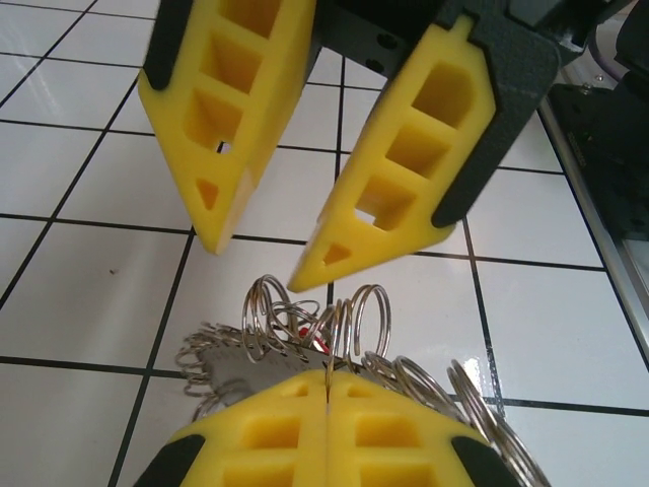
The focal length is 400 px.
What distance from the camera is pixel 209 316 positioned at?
247mm

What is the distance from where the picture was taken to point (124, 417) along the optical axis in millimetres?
210

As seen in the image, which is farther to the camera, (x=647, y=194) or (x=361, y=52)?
(x=647, y=194)

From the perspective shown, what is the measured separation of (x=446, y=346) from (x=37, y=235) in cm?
28.2

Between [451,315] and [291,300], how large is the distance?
104 mm

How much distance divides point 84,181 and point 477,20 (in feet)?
1.030

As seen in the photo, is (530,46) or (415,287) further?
(415,287)

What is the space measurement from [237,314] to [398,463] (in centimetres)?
20.1

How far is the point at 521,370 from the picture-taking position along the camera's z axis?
0.785ft

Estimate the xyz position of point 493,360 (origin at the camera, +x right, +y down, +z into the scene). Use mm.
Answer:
(104, 70, 242)

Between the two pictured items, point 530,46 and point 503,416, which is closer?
point 530,46

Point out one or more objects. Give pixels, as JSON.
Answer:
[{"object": "keyring", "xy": [357, 322]}, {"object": "key", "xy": [304, 333]}]

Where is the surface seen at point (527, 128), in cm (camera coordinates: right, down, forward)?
(19.7, -11.3, 38.3)

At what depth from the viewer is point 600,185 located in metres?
0.331

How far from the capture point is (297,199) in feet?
1.015

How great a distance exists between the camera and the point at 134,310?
0.806 ft

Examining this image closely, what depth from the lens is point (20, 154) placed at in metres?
0.317

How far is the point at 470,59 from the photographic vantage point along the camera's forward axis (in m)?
0.075
